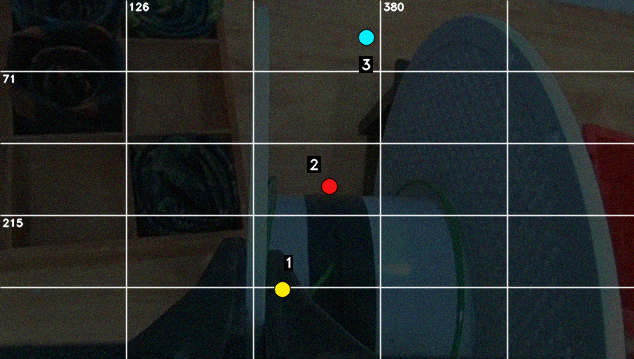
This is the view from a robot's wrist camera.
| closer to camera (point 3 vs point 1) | point 1 |
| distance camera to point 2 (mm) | 515 |
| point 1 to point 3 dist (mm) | 515 |
